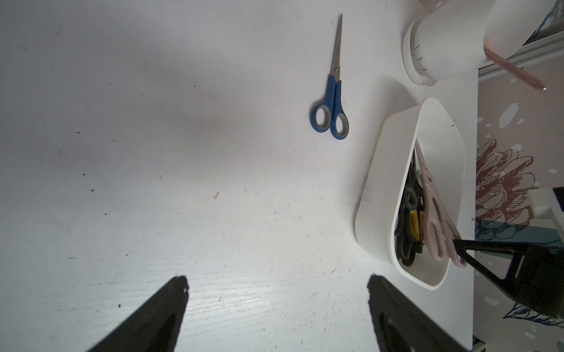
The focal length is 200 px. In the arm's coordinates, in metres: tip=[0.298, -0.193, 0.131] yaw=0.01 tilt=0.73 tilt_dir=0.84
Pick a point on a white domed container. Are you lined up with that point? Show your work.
White domed container: pixel (452, 46)
Where the gripper would land if it went straight down: (217, 231)
Offset right in the image: about 0.336 m
Offset up in the image: about 0.242 m
Image right, in the arm's axes = (cos(yaw), sin(yaw)) = (cos(0.01), sin(0.01)) = (1.000, 0.010)
Image up, in the arm's axes = (-sin(yaw), cos(yaw)) = (-0.010, 1.000)
Move = offset right * image right + offset up * image up = 0.336 * (1.000, 0.010) + 0.242 * (-0.010, 1.000) = (0.334, 0.245) m
Goal = tip + move = (0.298, -0.193) + (0.334, 0.245) = (0.632, 0.052) m
Length of the move = sqrt(0.334^2 + 0.245^2) = 0.414 m
Lined up (within 0.02 m)? 0.414 >= 0.02, so no
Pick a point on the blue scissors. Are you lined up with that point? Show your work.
Blue scissors: pixel (332, 100)
Where the gripper would land if it went straight down: (217, 231)
Offset right in the image: about 0.149 m
Offset up in the image: about 0.149 m
Image right, in the arm's axes = (cos(yaw), sin(yaw)) = (cos(0.01), sin(0.01)) = (1.000, 0.010)
Image up, in the arm's axes = (-sin(yaw), cos(yaw)) = (-0.010, 1.000)
Move = offset right * image right + offset up * image up = 0.149 * (1.000, 0.010) + 0.149 * (-0.010, 1.000) = (0.148, 0.150) m
Goal = tip + move = (0.298, -0.193) + (0.148, 0.150) = (0.446, -0.043) m
Length of the move = sqrt(0.148^2 + 0.150^2) = 0.211 m
Lined up (within 0.02 m)? 0.211 >= 0.02, so no
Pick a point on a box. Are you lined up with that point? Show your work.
Box: pixel (382, 182)
Where the gripper would land if it went straight down: (217, 231)
Offset right in the image: about 0.213 m
Offset up in the image: about 0.044 m
Image right, in the arm's axes = (cos(yaw), sin(yaw)) = (cos(0.01), sin(0.01)) = (1.000, 0.010)
Image up, in the arm's axes = (-sin(yaw), cos(yaw)) = (-0.010, 1.000)
Move = offset right * image right + offset up * image up = 0.213 * (1.000, 0.010) + 0.044 * (-0.010, 1.000) = (0.213, 0.046) m
Goal = tip + move = (0.298, -0.193) + (0.213, 0.046) = (0.511, -0.147) m
Length of the move = sqrt(0.213^2 + 0.046^2) = 0.218 m
Lined up (within 0.02 m)? 0.218 >= 0.02, so no
